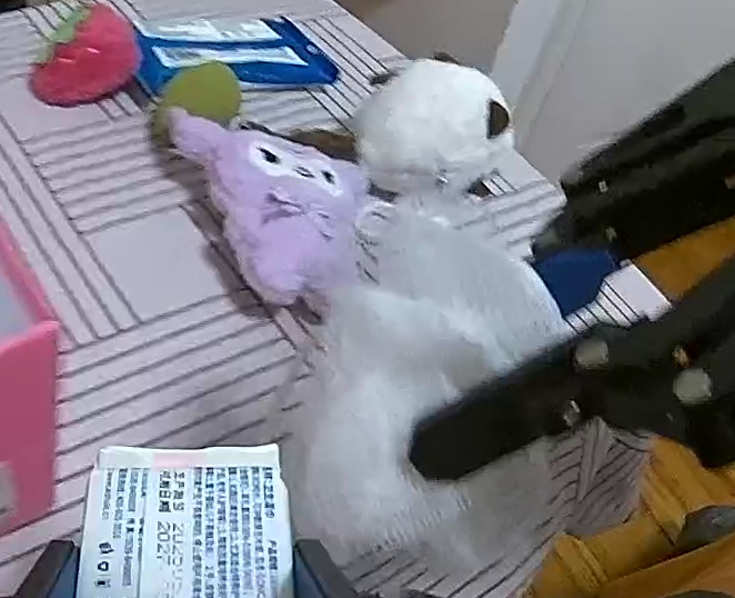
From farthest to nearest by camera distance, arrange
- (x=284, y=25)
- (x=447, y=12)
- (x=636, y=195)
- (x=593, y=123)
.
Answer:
(x=593, y=123), (x=447, y=12), (x=284, y=25), (x=636, y=195)

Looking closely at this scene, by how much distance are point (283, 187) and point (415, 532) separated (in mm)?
214

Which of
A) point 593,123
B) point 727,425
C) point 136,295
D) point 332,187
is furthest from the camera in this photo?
point 593,123

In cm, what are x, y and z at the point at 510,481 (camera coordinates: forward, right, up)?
(19.6, 3.6, -4.3)

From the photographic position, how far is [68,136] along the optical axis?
1.375 ft

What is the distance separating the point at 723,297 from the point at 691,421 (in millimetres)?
26

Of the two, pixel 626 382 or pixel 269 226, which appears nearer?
pixel 626 382

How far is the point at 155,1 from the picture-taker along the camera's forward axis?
0.536 metres

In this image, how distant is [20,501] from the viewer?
253mm

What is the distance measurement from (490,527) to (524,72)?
3.404ft

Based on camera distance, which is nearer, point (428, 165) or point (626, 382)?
point (626, 382)

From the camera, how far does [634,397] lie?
0.158 metres

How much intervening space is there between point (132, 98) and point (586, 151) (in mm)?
1097

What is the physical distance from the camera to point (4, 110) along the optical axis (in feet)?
1.378

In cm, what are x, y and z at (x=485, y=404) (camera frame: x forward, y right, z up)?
(17.8, 2.6, -2.2)

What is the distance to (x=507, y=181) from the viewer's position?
1.657 feet

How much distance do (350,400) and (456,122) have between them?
259mm

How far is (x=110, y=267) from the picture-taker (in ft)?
1.201

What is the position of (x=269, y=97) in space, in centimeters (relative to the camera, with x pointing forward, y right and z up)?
(49.0, -5.6, 12.2)

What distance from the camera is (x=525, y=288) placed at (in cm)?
19.1

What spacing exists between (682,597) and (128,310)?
55.3cm

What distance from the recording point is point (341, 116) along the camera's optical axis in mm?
498
